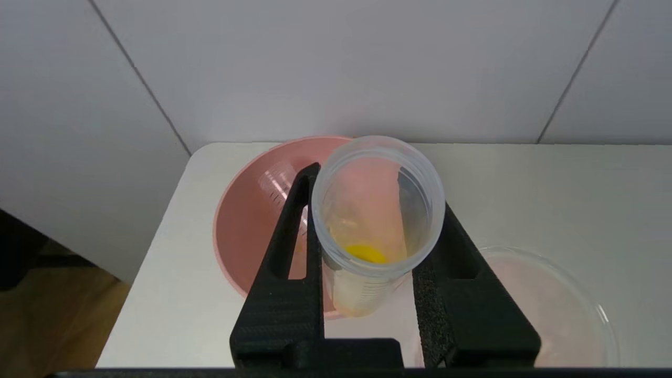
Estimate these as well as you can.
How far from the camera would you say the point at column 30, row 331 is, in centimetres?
around 109.4 cm
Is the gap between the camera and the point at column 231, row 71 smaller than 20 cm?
no
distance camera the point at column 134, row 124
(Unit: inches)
around 14.9 in
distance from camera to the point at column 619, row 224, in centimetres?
around 29.4 cm
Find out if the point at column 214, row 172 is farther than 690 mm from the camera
no
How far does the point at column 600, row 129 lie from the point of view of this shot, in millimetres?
around 335 mm
